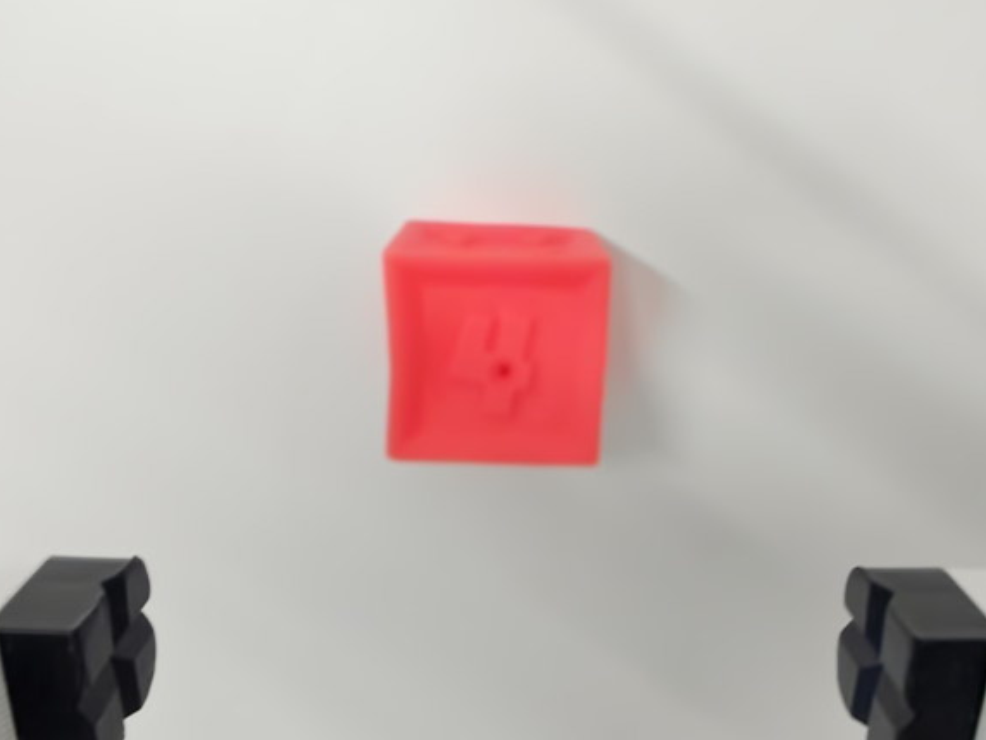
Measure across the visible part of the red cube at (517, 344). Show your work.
True size ~ 5.1 cm
Edge pixels: (390, 340), (606, 347)
Size in pixels = sqrt((606 - 390)**2 + (347 - 340)**2) = 216 px
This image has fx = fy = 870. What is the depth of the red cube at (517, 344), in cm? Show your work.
Distance from the camera = focal length * true size / size in pixels = 870 * 5.1 / 216 = 20.5 cm
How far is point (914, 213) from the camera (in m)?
0.246
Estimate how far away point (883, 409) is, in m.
0.262
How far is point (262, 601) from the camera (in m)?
0.279
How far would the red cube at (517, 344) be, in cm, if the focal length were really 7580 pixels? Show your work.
Distance from the camera = focal length * true size / size in pixels = 7580 * 5.1 / 216 = 179.0 cm
